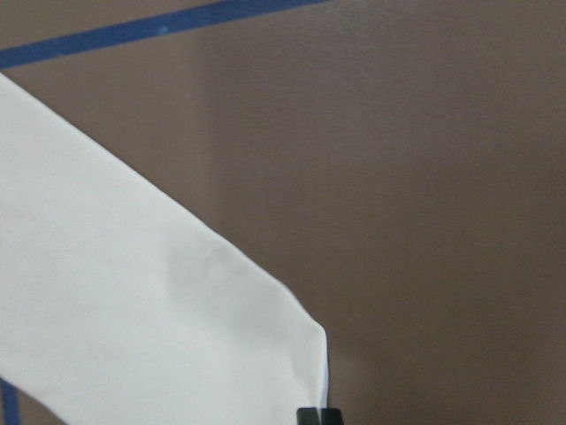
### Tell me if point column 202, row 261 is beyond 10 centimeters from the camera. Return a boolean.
True

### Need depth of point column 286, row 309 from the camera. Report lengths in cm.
20.2

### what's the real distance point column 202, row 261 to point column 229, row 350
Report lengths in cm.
4.7

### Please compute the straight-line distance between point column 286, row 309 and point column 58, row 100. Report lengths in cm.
16.4

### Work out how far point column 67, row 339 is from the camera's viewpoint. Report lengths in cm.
22.4

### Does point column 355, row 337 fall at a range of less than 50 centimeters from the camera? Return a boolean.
True

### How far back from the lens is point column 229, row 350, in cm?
20.7

